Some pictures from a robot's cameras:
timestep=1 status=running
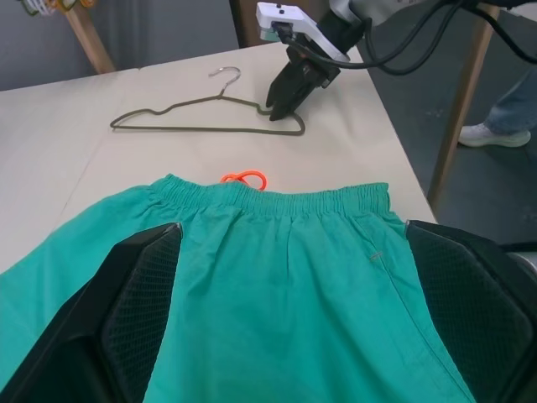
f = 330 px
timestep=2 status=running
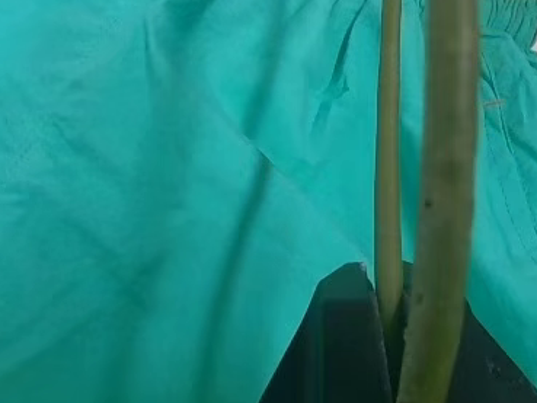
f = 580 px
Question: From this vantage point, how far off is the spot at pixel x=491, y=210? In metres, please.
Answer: 0.201 m

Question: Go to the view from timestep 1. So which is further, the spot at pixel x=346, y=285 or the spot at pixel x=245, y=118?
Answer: the spot at pixel x=245, y=118

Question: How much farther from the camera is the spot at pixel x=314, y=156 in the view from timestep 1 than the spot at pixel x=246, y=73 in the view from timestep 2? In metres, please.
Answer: 0.137 m

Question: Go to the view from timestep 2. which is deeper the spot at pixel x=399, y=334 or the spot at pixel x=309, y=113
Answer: the spot at pixel x=309, y=113

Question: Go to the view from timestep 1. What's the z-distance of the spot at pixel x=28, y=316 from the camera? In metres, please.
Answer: 0.260 m

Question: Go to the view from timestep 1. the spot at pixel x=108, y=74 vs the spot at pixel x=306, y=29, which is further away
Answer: the spot at pixel x=108, y=74

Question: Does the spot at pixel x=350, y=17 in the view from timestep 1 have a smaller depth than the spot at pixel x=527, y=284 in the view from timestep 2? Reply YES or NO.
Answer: NO

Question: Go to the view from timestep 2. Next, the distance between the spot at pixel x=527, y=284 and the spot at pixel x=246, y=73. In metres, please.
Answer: 0.125 m

